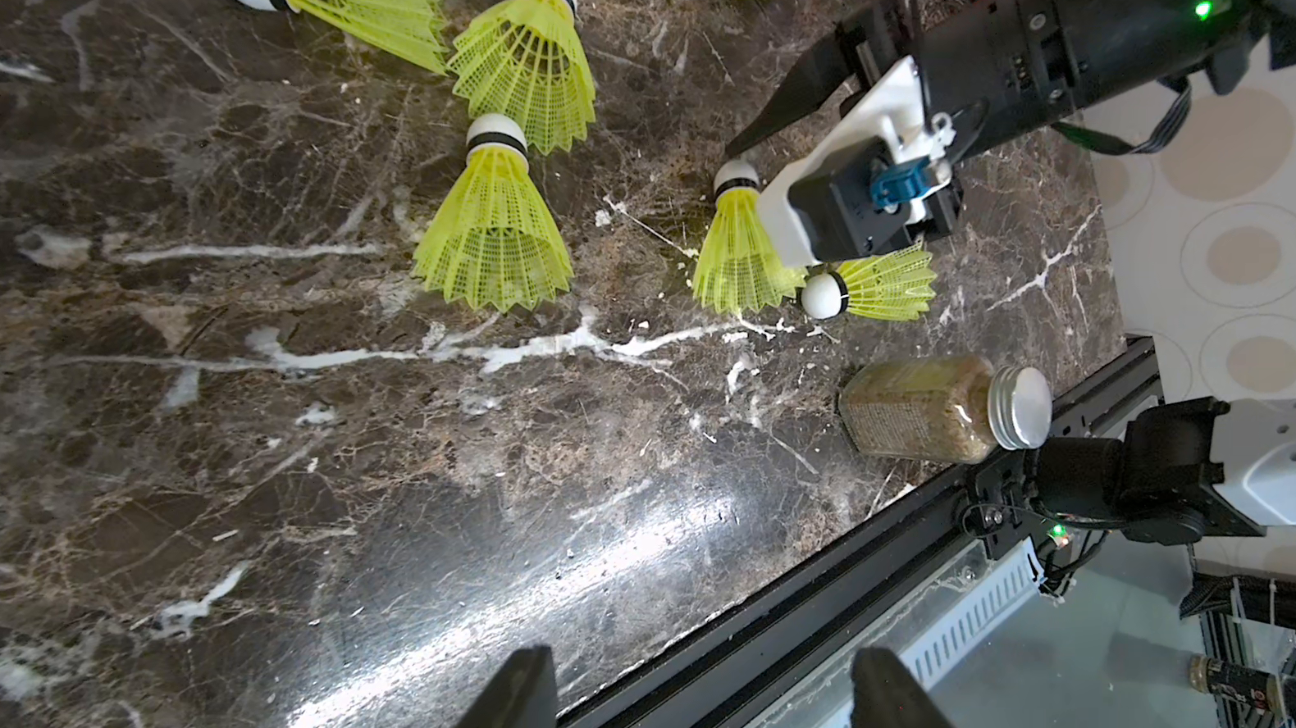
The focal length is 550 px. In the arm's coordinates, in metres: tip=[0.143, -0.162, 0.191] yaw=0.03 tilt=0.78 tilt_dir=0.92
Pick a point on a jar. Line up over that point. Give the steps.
Jar: pixel (924, 407)
Spot straight below the gripper: (484, 520)
Gap right in the picture ≈ 0.227 m
Gap up in the picture ≈ 0.049 m
Picture right, in the arm's axes = (cos(yaw), sin(yaw)) = (cos(0.03), sin(0.03)) = (1.000, 0.030)
Picture up, in the arm's axes = (-sin(yaw), cos(yaw)) = (-0.030, 1.000)
Move = gap right · picture right + gap up · picture up = 0.227 · (1.000, 0.030) + 0.049 · (-0.030, 1.000) = (0.226, 0.056) m
New position = tip + move = (0.143, -0.162) + (0.226, 0.056) = (0.369, -0.106) m
Distance to move = √(0.226² + 0.056²) = 0.233 m
Lined up before the move (within 0.02 m)? 0.233 ≥ 0.02, so no
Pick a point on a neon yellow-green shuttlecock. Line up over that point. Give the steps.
Neon yellow-green shuttlecock: pixel (743, 277)
Spot straight below the gripper: (484, 520)
Gap right in the picture ≈ 0.139 m
Gap up in the picture ≈ 0.123 m
Picture right, in the arm's axes = (cos(yaw), sin(yaw)) = (cos(0.03), sin(0.03)) = (1.000, 0.030)
Picture up, in the arm's axes = (-sin(yaw), cos(yaw)) = (-0.030, 1.000)
Move = gap right · picture right + gap up · picture up = 0.139 · (1.000, 0.030) + 0.123 · (-0.030, 1.000) = (0.135, 0.127) m
New position = tip + move = (0.143, -0.162) + (0.135, 0.127) = (0.278, -0.035) m
Distance to move = √(0.135² + 0.127²) = 0.185 m
Lined up before the move (within 0.02 m)? 0.185 ≥ 0.02, so no
